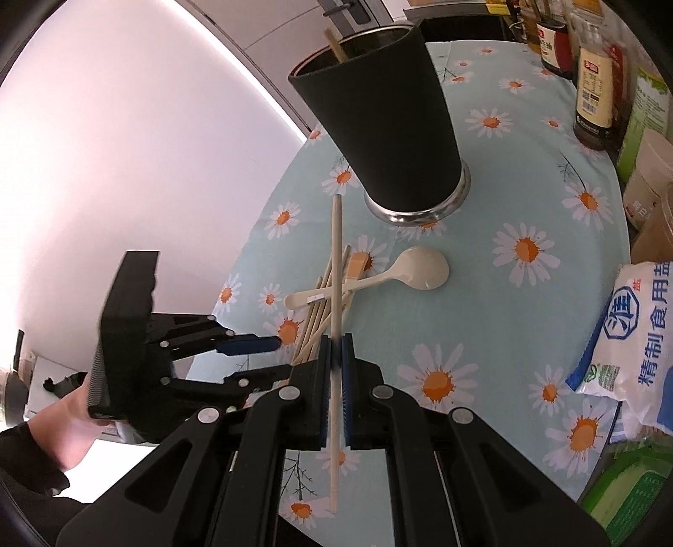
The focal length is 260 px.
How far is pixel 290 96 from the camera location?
4.283ft

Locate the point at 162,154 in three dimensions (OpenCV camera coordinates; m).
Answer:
(-0.890, -0.647, 1.007)

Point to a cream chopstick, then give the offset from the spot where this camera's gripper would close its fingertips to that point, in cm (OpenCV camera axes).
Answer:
(335,261), offset (0.0, -4.6, 0.6)

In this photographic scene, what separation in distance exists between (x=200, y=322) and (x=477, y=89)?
1.572 ft

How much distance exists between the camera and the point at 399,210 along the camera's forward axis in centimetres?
23.9

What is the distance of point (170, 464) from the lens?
45mm

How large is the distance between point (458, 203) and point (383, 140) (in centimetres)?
10.4

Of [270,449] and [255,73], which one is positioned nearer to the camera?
[270,449]

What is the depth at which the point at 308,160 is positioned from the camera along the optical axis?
1.239 ft

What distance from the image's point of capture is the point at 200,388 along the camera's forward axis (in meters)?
0.16

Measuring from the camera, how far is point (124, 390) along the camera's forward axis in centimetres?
11.3

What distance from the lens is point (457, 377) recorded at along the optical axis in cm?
16.8

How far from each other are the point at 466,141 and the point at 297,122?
162.6 centimetres

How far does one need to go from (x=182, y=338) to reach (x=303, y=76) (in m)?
0.23

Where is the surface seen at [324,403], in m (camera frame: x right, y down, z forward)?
(-0.003, 0.040, 0.076)

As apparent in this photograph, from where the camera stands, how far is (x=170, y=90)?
88.7 cm

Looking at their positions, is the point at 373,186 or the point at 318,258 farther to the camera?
the point at 318,258

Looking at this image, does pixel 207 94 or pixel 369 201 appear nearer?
pixel 369 201
